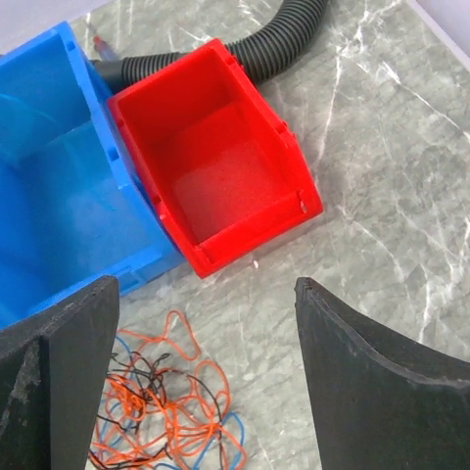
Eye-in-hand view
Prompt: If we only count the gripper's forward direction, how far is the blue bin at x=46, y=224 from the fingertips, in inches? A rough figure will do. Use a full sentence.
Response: The approach-axis offset between the TCP and the blue bin at x=46, y=224 is 8 inches.

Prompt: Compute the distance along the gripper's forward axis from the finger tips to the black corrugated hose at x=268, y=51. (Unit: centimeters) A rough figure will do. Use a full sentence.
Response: Looking down the gripper's axis, the fingertips are behind the black corrugated hose at x=268, y=51 by 33 centimeters.

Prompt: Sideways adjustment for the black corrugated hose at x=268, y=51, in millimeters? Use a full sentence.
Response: The lateral offset of the black corrugated hose at x=268, y=51 from the gripper fingertips is 53 millimeters right.

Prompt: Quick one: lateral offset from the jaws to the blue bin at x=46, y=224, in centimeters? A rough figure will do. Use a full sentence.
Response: The TCP must translate sideways to align with the blue bin at x=46, y=224, by 18 centimeters left.

